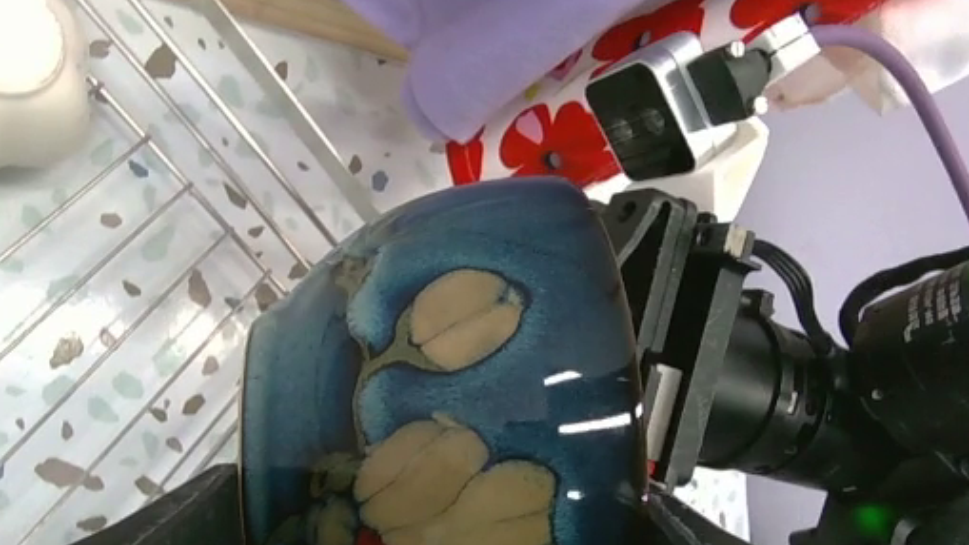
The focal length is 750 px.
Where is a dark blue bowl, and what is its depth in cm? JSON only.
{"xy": [446, 471], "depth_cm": 11.6}
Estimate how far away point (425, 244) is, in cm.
12.9
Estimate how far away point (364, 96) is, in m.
0.49
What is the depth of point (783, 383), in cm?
24.3
